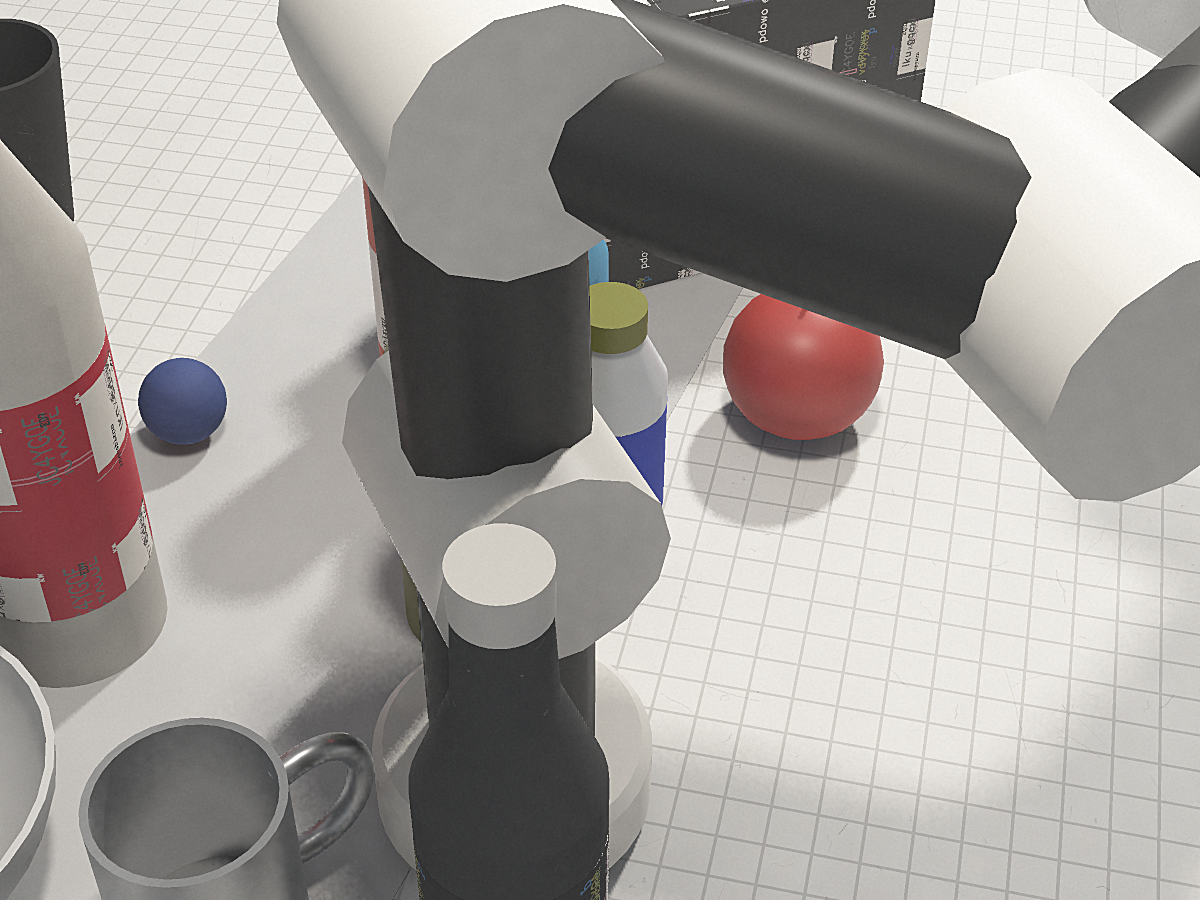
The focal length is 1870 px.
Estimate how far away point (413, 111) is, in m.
0.45
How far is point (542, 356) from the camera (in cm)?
53.7
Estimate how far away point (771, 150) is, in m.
0.47
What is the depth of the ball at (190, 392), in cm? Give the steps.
True span ~ 3.9 cm
Edge pixels: (151, 431), (213, 370)
Apparent span = sqrt((213 - 151)**2 + (431 - 370)**2) = 87 px
Depth = focal length * true span / apparent span = 1870 * 3.9 / 87 = 83.8 cm
